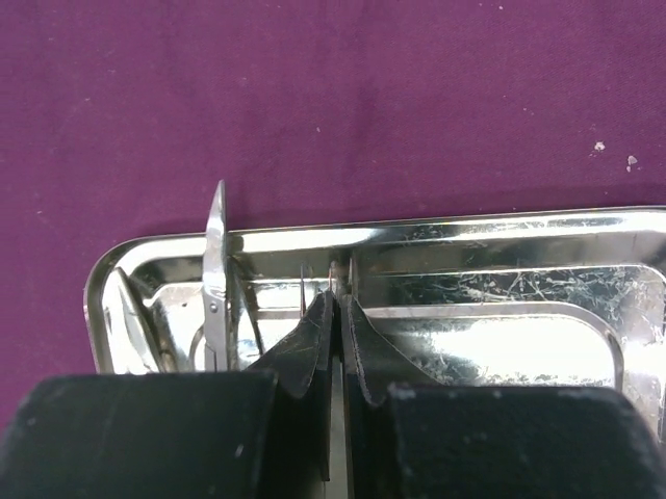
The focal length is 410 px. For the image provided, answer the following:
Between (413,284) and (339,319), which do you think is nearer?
(339,319)

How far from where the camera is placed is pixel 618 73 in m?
0.13

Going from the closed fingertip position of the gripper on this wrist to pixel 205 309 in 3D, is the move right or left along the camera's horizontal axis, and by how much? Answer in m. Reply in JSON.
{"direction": "left", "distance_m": 0.052}

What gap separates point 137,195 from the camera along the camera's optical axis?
0.549 ft

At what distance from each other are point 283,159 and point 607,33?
11.5 centimetres

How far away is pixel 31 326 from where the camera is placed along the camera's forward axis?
191 millimetres

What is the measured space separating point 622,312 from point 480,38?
0.11 metres

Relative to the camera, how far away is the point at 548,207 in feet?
0.47

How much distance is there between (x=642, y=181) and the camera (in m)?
0.14

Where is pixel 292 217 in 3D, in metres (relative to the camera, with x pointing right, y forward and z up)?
(-0.019, 0.158, 0.015)

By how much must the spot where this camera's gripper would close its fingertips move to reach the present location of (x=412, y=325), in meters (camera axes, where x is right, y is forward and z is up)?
(0.029, 0.008, -0.009)

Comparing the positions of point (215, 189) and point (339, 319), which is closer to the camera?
point (339, 319)

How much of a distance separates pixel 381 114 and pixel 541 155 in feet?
0.19

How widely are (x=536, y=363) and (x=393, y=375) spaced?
3.88 inches

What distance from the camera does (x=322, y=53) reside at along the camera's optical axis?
0.474 feet

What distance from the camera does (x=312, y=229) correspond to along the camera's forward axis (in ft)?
0.51

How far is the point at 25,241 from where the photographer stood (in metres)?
0.18

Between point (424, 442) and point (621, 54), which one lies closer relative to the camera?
point (424, 442)

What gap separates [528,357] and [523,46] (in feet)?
0.36

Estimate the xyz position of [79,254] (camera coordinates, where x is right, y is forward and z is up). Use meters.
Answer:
(-0.115, 0.178, 0.001)

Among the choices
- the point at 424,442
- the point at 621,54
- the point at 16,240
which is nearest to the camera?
the point at 424,442

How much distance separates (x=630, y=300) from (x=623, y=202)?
0.04 meters

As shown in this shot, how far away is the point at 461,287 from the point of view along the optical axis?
0.15 metres

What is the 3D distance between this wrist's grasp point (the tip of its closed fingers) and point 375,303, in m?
0.02

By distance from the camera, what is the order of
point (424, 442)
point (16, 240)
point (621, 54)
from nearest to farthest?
point (424, 442)
point (621, 54)
point (16, 240)

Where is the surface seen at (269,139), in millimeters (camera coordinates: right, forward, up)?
(-27, 154, 44)

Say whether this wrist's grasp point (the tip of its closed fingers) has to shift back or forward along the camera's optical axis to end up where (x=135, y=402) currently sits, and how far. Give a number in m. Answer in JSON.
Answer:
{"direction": "back", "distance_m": 0.117}
